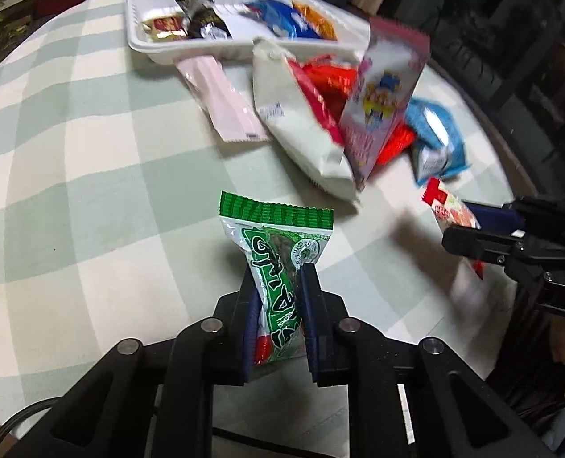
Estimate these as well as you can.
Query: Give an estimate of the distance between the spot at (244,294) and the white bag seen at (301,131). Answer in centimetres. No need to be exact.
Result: I get 12 cm.
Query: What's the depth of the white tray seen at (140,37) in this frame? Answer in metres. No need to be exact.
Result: Somewhere near 0.18 m.
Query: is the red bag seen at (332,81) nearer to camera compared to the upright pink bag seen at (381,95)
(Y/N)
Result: N
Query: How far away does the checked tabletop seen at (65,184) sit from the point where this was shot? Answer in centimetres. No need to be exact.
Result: Depth: 14 cm.
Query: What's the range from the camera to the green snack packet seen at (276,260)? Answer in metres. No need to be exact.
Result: Roughly 0.11 m.
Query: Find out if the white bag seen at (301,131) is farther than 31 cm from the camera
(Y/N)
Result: N
